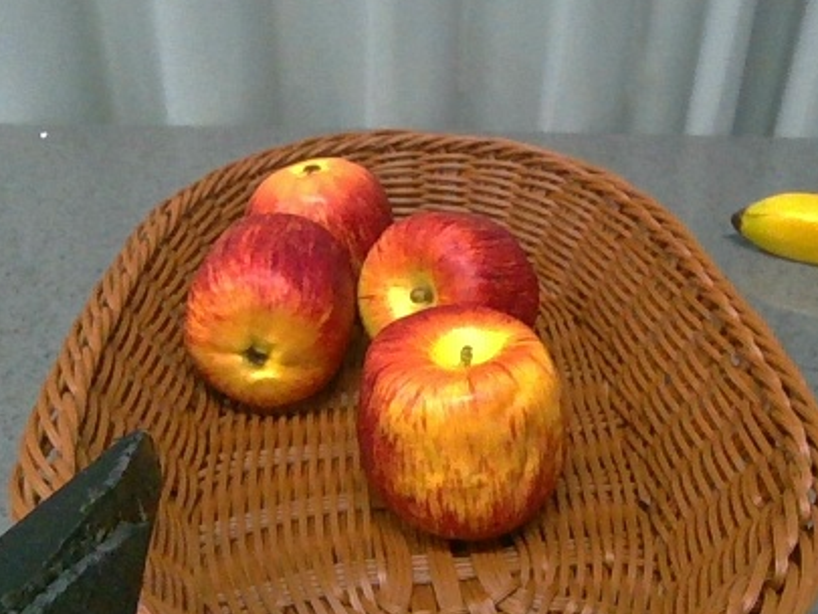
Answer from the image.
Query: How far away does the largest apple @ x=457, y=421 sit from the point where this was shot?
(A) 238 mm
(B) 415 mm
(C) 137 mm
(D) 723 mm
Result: (A) 238 mm
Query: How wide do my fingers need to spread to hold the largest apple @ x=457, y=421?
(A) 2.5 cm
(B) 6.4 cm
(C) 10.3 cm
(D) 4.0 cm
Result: (B) 6.4 cm
